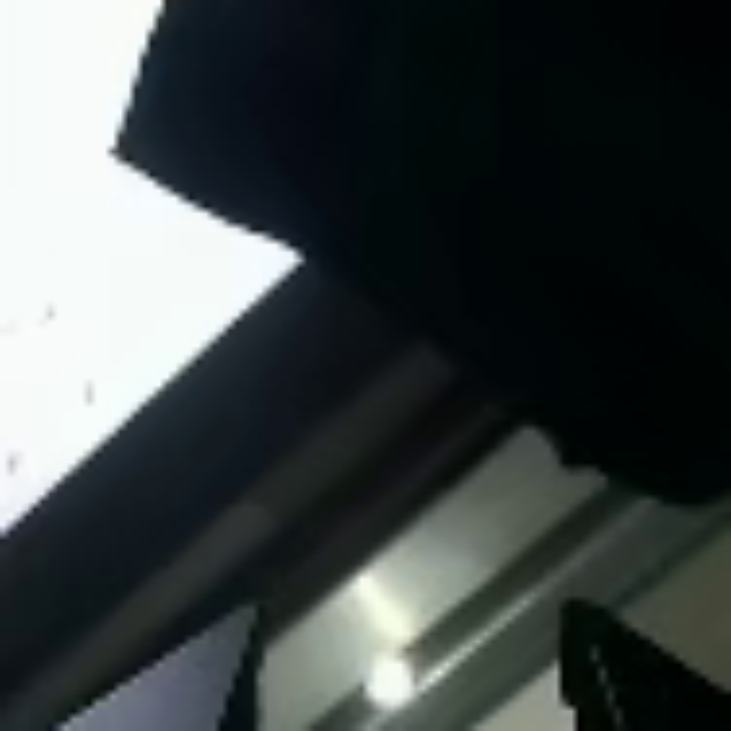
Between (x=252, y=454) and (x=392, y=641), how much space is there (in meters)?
0.062

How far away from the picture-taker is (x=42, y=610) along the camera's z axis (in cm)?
46.2

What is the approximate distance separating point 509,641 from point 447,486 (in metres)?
0.047

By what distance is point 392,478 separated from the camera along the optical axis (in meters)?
0.440

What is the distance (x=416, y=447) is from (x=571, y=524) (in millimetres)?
42

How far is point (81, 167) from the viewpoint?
40.7 centimetres

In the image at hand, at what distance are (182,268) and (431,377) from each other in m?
0.062

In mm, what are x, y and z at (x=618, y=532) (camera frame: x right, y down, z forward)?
(60, 40, 444)

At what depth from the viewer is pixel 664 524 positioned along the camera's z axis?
1.452 ft

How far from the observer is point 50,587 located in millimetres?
459

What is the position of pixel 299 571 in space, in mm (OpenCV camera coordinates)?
(-16, 50, 453)

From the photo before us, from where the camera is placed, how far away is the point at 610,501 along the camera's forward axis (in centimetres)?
44.0

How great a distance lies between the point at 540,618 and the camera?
456mm

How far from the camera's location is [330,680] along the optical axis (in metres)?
0.468

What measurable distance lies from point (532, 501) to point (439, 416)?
0.104ft

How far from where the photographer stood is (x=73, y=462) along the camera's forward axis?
442mm

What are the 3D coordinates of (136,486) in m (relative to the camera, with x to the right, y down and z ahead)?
(-0.054, 0.029, 0.444)

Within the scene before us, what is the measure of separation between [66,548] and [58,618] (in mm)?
21
